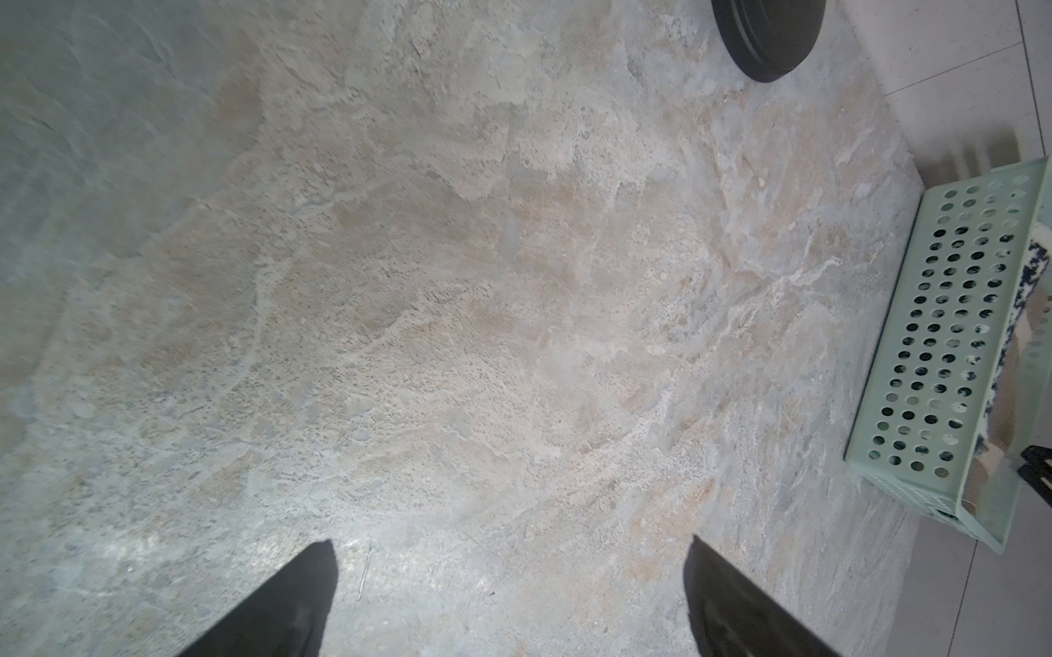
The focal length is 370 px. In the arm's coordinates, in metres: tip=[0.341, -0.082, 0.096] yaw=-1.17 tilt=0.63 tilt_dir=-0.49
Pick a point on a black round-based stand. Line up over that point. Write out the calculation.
Black round-based stand: at (769, 30)
Where the gripper would land: (425, 444)
Offset right in the picture ≈ 0.217 m
Offset up in the picture ≈ 0.221 m
Picture right, in the arm's axes = (cos(yaw), sin(yaw)) = (cos(-1.17), sin(-1.17)) = (0.390, -0.921)
Picture up, in the arm's axes = (-sin(yaw), cos(yaw)) = (0.921, 0.390)
Move = offset right · picture right + offset up · picture up = 0.217 · (0.390, -0.921) + 0.221 · (0.921, 0.390) = (0.288, -0.114) m
Target = tip + move = (0.341, -0.082) + (0.288, -0.114) = (0.629, -0.196) m
Distance to move = √(0.288² + (-0.114)²) = 0.310 m
Lined up before the move (within 0.02 m)? 0.310 ≥ 0.02, so no
